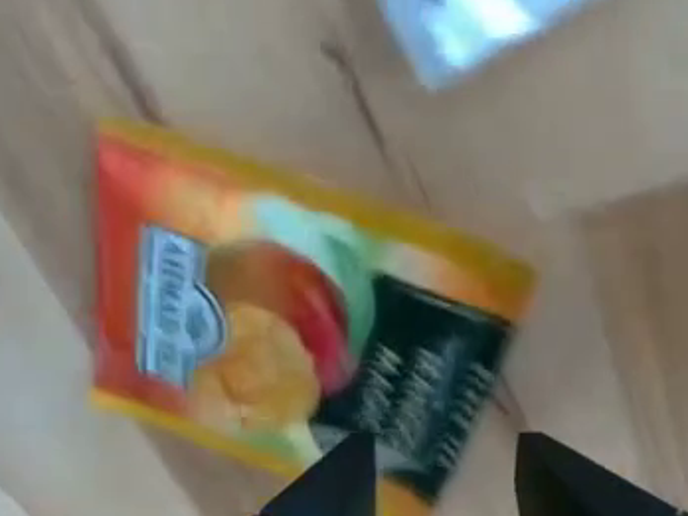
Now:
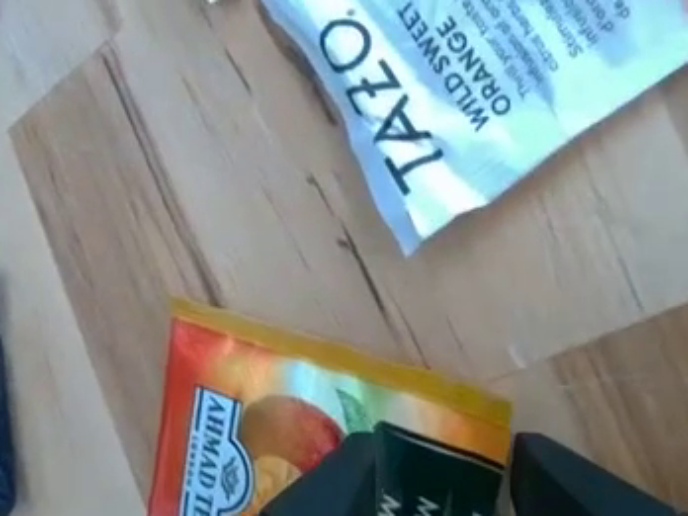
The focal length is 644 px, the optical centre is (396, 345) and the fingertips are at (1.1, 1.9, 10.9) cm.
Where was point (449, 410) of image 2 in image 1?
[457, 264]
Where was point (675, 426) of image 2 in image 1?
out of view
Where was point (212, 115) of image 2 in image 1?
out of view
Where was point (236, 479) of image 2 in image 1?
[205, 324]
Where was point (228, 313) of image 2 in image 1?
[171, 132]
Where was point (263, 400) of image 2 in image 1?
[233, 244]
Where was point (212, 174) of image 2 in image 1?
out of view
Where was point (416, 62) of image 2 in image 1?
out of view
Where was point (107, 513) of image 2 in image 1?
[41, 350]
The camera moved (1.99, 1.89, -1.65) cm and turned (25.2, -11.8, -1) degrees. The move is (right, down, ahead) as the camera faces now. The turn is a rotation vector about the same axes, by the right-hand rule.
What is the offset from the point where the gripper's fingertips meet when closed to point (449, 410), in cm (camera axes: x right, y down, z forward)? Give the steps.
Match in image 1: (457, 264)
Lens distortion: small
Without the rotation = (457, 264) rotated by (-25.2, 11.8, 1) degrees = (603, 561)
Disparity in x = 603 − 449 = 154 px
Pixels from centre = 603 − 396 = 207 px
Depth = (focal length × move right − pixels from centre × move ahead) ÷ disparity = (644 × 1.99 − 207 × (-1.65)) ÷ 154 = (1281.56 − (-341.55)) ÷ 154 = 1623.11 ÷ 154 = 10.5 cm
Right of the camera = (x − centre x) × depth ÷ focal length = (449 − 396) × 10.5 ÷ 644 = 0.9 cm
Down from the camera = (y − centre y) × depth ÷ focal length = (410 − 345) × 10.5 ÷ 644 = 1.1 cm
From the fingertips = (right, down, depth) − fingertips = (0.9, 1.1, 10.5) − (1.1, 1.9, 10.9) = (-0.2, -0.8, -0.4) cm
Between the fingers? yes
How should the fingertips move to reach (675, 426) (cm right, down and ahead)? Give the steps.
Match in image 1: out of view, so can't triangulate
Depth ≈ 9.3 cm
Right of the camera = (x − centre x) × depth ÷ focal length = (675 − 396) × 9.3 ÷ 644 = 4.0 cm
Down from the camera = (y − centre y) × depth ÷ focal length = (426 − 345) × 9.3 ÷ 644 = 1.2 cm
From the fingertips = (right, down, depth) − fingertips = (4.0, 1.2, 9.3) − (1.1, 1.9, 10.9) = (2.9, -0.7, -1.6) cm
Between the fingers? maybe
